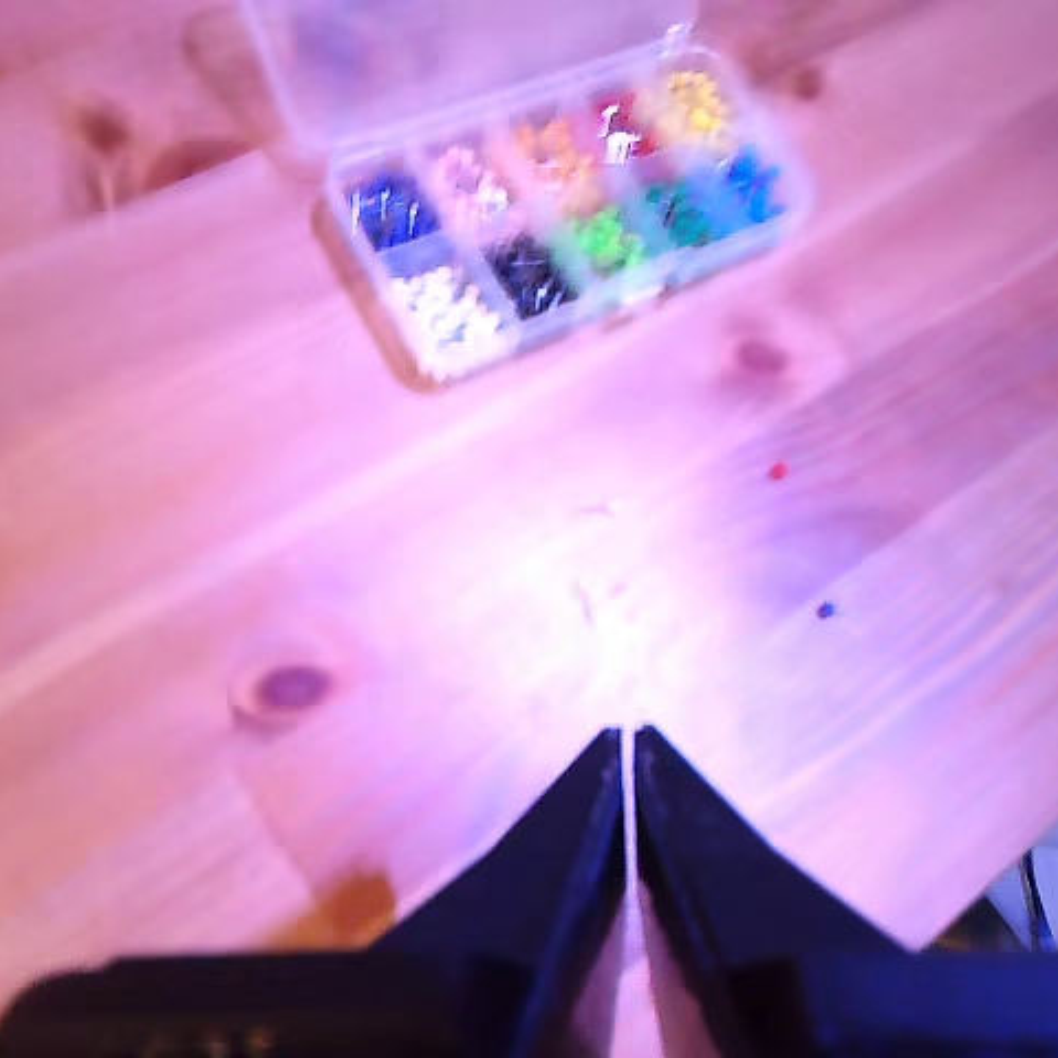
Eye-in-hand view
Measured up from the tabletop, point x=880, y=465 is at 0.0 inches.
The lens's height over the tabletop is 9.6 inches.
